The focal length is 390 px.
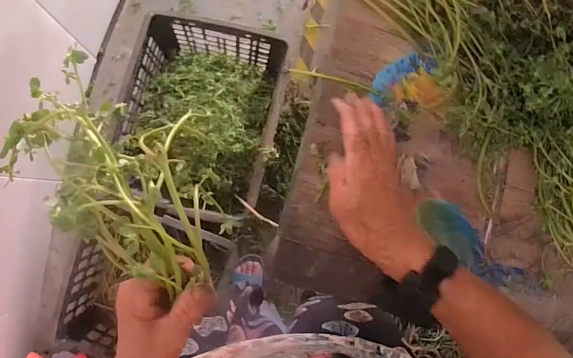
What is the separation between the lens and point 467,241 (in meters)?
0.401

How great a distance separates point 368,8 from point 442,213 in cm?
23.5

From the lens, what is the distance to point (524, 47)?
0.382 metres

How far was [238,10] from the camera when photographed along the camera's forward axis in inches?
45.39

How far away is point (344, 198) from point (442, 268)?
0.106 metres

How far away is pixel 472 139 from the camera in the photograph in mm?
405

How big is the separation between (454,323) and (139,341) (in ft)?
0.829

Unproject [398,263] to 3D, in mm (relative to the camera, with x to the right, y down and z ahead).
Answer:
(97, 72, 317)

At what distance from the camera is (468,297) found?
0.929ft

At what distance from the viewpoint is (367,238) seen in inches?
12.96

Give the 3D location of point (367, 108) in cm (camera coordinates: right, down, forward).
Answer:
(7.9, -6.8, 36.9)

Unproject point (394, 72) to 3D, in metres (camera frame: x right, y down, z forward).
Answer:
(0.118, -0.113, 0.395)

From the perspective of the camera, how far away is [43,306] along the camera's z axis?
1016 millimetres

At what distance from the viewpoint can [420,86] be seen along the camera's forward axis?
39.7cm

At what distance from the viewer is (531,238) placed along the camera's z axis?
41.8cm
